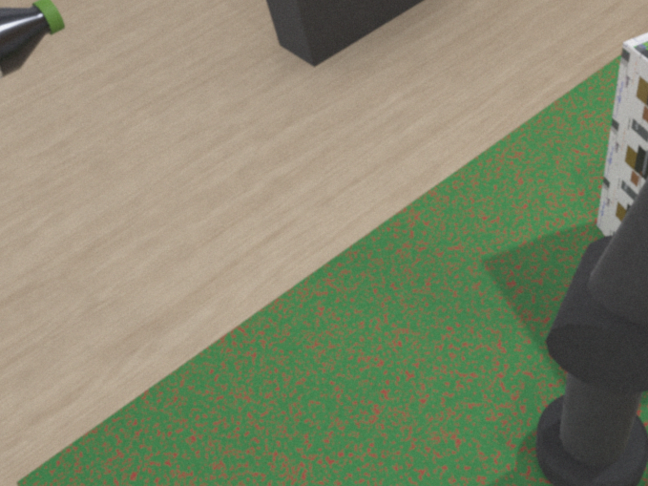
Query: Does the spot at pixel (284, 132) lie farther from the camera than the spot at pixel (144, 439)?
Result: yes
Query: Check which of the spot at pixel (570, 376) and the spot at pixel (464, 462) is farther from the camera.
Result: spot at pixel (464, 462)
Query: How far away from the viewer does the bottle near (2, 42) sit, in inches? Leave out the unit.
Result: 21.9
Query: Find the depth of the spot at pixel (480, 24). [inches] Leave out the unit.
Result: 100.0
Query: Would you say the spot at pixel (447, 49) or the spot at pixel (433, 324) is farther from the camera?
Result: spot at pixel (447, 49)
